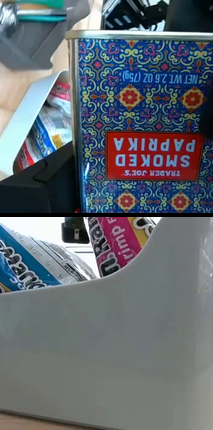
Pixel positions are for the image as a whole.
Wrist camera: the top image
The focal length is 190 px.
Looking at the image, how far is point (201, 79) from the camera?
62 mm

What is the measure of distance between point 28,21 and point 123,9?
1.364 ft

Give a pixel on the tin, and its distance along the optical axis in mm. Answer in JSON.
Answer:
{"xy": [147, 118], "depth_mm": 67}

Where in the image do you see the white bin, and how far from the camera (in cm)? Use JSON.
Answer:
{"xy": [40, 130], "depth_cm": 32.5}

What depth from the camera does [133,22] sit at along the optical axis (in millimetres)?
742

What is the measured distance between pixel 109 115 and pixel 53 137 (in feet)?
0.88

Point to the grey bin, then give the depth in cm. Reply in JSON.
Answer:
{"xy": [22, 35], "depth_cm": 36.7}

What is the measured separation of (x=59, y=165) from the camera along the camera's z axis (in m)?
0.07

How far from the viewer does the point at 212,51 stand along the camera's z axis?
59mm

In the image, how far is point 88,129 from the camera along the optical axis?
7.0cm

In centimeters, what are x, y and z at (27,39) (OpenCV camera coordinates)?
(-14.7, -12.6, 37.4)

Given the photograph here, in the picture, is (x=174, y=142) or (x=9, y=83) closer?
(x=174, y=142)

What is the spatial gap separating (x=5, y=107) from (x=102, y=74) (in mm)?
323

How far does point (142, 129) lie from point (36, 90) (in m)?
0.31

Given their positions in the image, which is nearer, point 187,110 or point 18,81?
point 187,110

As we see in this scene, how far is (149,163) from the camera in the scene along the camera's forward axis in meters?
0.07

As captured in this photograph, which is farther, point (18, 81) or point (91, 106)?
point (18, 81)

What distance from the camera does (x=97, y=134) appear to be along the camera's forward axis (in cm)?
7.0

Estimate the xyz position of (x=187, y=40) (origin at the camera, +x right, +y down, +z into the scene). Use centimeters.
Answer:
(2.6, -2.1, 5.9)

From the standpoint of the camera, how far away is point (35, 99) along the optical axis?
324 millimetres
